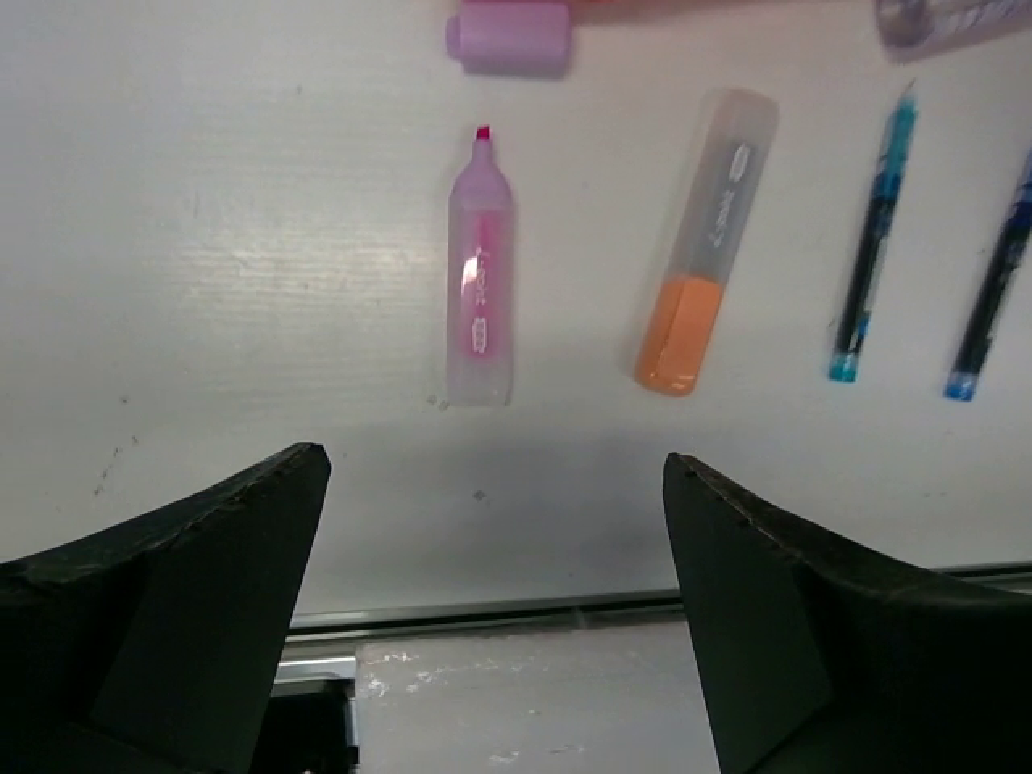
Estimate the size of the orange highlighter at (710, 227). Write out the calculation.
Actual size ≈ 12.2 cm
Opposite edges: (659, 392), (753, 92)
Apparent size = √((753 − 659)² + (392 − 92)²) = 314 px
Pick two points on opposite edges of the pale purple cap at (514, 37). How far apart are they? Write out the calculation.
Actual size ≈ 4.4 cm
Opposite edges: (447, 37), (570, 37)
Apparent size = 570 − 447 = 123 px
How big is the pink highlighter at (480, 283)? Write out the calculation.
Actual size ≈ 10.5 cm
Opposite edges: (478, 405), (483, 127)
Apparent size = √((483 − 478)² + (405 − 127)²) = 278 px
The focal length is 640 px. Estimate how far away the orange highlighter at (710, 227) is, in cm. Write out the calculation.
Depth = focal length × actual size / apparent size = 640 × 12.2 / 314 = 24.9 cm
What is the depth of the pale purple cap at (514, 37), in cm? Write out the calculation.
Depth = focal length × actual size / apparent size = 640 × 4.4 / 123 = 22.9 cm
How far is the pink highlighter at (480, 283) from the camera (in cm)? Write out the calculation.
Depth = focal length × actual size / apparent size = 640 × 10.5 / 278 = 24.2 cm
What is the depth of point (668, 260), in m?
0.250
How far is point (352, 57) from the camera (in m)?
0.230
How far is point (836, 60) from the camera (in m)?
0.249
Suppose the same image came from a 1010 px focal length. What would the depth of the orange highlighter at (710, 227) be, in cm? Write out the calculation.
Depth = focal length × actual size / apparent size = 1010 × 12.2 / 314 = 39.2 cm
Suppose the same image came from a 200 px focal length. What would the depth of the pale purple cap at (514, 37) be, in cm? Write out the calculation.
Depth = focal length × actual size / apparent size = 200 × 4.4 / 123 = 7.2 cm
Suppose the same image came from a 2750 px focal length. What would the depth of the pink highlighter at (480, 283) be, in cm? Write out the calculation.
Depth = focal length × actual size / apparent size = 2750 × 10.5 / 278 = 103.9 cm
